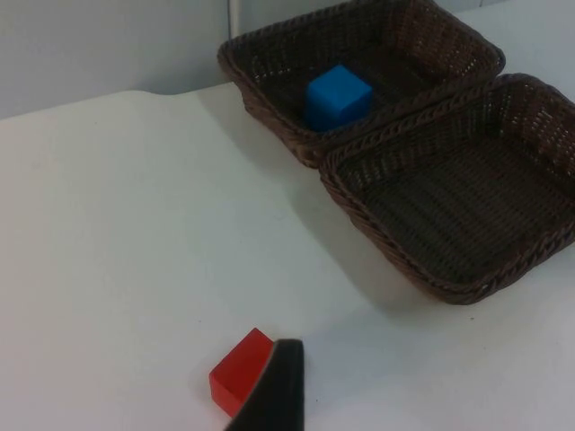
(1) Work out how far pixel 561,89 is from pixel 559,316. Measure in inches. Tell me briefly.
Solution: Somewhere around 13.8 inches.
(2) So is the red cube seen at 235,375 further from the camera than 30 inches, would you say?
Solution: no
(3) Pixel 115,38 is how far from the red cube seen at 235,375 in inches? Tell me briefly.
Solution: That's roughly 16.3 inches.
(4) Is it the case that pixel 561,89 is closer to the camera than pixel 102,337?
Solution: no
